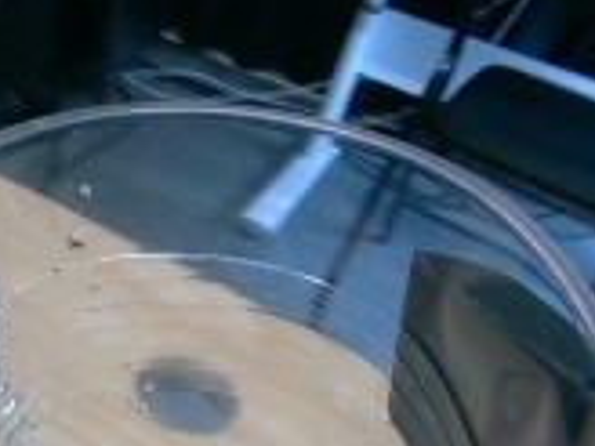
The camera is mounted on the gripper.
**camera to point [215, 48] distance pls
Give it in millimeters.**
Depth: 2178 millimeters.

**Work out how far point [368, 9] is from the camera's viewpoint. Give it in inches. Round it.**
It's roughly 67 inches from the lens.

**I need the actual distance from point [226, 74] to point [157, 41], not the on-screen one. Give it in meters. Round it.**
That's roughly 0.21 meters.

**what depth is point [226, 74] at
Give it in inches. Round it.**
Roughly 84 inches from the viewpoint.

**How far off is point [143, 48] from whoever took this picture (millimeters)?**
It's about 1966 millimeters away.

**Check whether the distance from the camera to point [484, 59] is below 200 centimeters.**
Yes.

